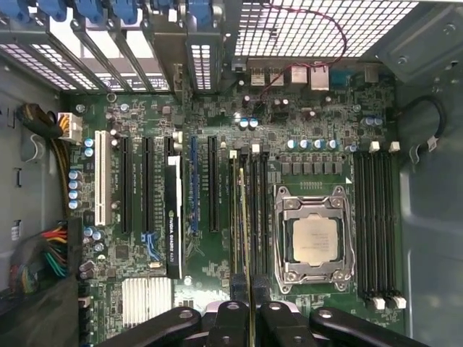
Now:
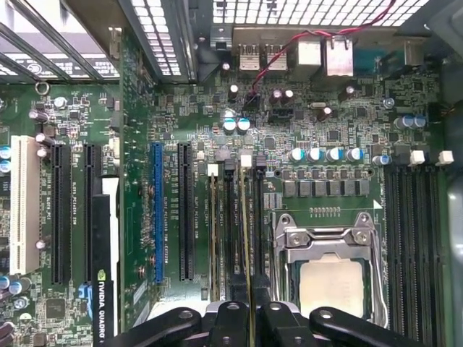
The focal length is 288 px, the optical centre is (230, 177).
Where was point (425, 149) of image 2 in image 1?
[381, 140]
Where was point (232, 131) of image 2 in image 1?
[245, 127]
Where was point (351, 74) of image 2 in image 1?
[327, 88]
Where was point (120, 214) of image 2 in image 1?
[182, 177]
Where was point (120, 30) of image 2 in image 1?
[181, 65]
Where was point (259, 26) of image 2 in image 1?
[265, 57]
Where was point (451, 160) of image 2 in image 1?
[398, 148]
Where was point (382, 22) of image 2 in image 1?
[347, 55]
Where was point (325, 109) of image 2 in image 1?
[311, 112]
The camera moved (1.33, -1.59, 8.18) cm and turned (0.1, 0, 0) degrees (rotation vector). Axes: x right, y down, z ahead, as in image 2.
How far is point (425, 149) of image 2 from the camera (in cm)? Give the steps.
Match in image 1: (381, 140)
Lens distortion: small
Corrected for the turn = (381, 140) rotated by (-0.1, 0, 0) degrees = (381, 141)
Parallax in x = 381 - 425 = -44 px
Pixels from centre = 381 - 230 = 151 px
Depth = (focal length × move right - pixels from centre × move ahead) / parallax = (288 × 1.33 - 151 × 8.18) / (-44) = (383.04 - 1235.18) / (-44) = -852.14 / (-44) = 19.4 cm
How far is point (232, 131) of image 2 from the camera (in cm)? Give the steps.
Match in image 1: (245, 127)
Lens distortion: small
Corrected for the turn = (245, 127) rotated by (-0.1, 0, 0) degrees = (245, 128)
Parallax in x = 245 - 232 = 13 px
Pixels from centre = 245 - 230 = 15 px
Depth = (focal length × move right - pixels from centre × move ahead) / parallax = (288 × 1.33 - 15 × 8.18) / 13 = (383.04 - 122.7) / 13 = 260.34 / 13 = 20.0 cm
